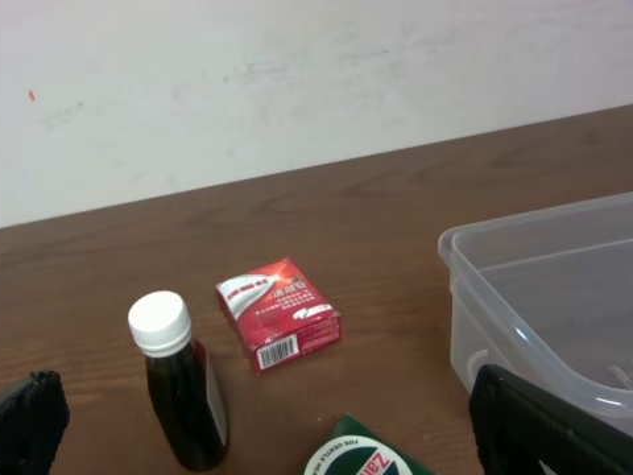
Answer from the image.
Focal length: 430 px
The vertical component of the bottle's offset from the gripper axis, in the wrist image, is 11 cm down.
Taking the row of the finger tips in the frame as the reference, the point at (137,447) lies below it.
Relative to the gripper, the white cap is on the left.
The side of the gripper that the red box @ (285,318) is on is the right.
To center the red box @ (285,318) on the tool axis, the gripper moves 2 cm right and 12 cm down.
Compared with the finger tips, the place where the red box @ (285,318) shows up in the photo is higher.
